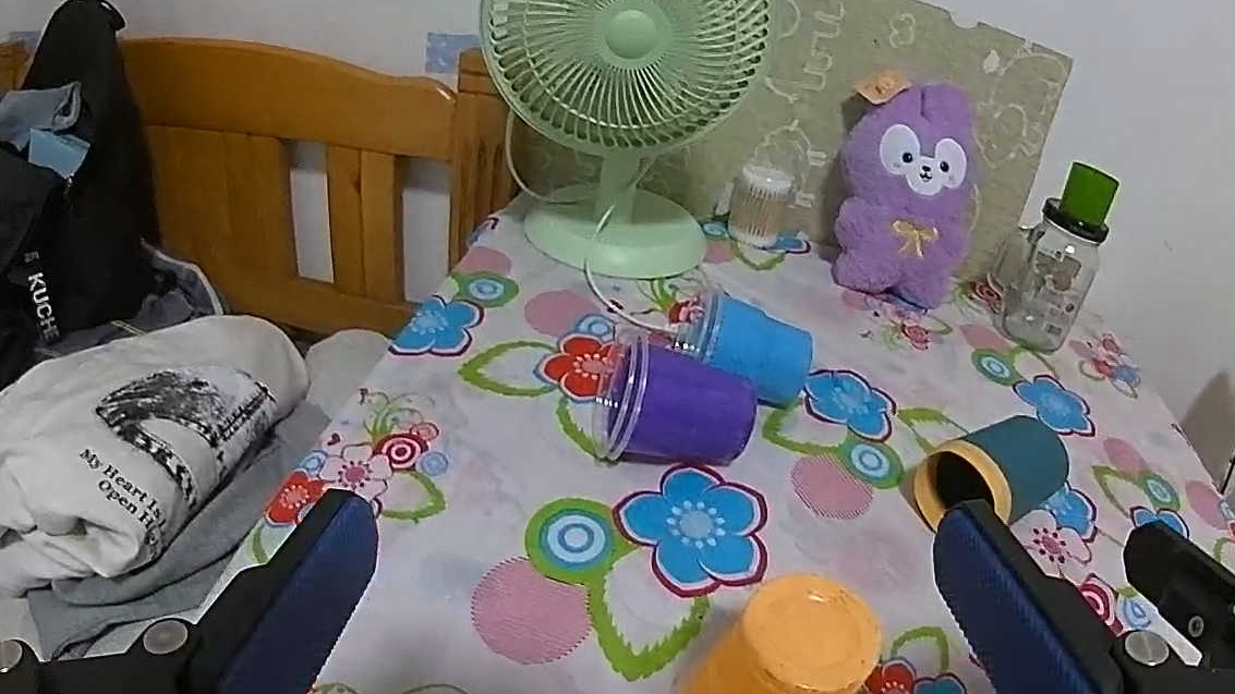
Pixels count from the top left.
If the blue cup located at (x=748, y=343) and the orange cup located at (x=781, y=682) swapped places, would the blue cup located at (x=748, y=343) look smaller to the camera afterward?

no

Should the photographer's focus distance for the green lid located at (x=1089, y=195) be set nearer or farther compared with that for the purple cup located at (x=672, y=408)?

farther

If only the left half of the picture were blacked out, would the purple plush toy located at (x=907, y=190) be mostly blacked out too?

no

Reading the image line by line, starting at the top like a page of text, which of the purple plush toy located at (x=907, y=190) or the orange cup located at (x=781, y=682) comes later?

the orange cup

